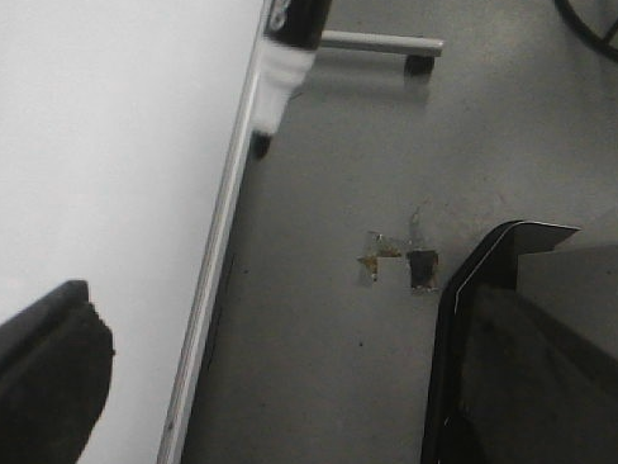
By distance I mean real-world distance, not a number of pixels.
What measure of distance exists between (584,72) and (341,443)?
77.0 cm

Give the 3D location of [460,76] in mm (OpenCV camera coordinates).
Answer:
(281, -288, 1145)

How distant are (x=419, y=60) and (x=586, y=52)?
0.977ft

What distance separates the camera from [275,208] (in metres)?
1.124

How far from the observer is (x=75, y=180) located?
34.5 centimetres

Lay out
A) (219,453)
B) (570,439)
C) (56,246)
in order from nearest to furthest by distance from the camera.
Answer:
(570,439)
(56,246)
(219,453)

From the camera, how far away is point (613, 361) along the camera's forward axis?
3.36 inches

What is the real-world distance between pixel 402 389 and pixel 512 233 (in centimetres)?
30.4

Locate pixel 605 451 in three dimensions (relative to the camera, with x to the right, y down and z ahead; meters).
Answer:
(0.034, 0.025, 0.075)

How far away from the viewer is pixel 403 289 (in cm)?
106.0

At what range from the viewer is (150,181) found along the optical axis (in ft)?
1.257

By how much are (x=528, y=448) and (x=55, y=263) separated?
0.298 meters

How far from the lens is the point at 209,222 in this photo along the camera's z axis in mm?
422

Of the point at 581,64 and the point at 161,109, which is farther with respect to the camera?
the point at 581,64

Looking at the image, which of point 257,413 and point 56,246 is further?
point 257,413

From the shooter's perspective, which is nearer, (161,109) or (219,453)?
(161,109)

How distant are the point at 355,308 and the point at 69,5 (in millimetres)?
796

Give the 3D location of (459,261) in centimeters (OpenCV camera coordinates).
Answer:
(25.2, 4.9, 106.0)

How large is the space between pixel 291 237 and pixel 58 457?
1.016 meters

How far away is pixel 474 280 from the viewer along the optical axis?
3.091ft

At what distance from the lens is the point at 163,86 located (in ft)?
1.281

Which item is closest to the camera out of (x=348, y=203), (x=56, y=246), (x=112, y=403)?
(x=56, y=246)

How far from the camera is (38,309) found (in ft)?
0.302
